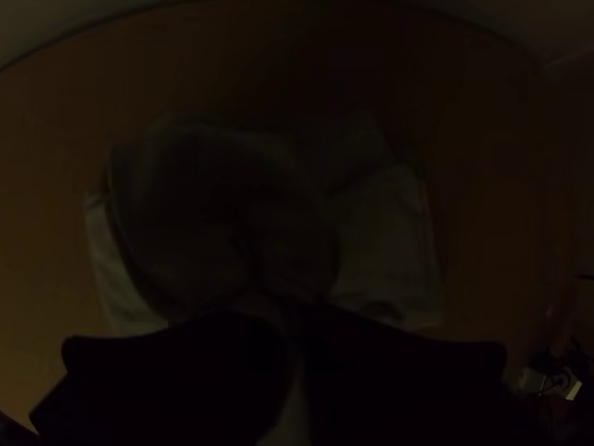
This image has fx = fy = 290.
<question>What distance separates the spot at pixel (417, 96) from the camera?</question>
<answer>31.2 centimetres</answer>
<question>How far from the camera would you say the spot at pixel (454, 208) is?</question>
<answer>32.3 centimetres</answer>
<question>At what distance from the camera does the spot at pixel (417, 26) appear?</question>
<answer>32.1 centimetres</answer>
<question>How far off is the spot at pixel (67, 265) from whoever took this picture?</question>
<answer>21.2 centimetres</answer>
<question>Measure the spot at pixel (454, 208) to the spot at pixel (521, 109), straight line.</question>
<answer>29.7 centimetres</answer>
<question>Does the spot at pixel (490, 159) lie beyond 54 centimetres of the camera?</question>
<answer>nope</answer>
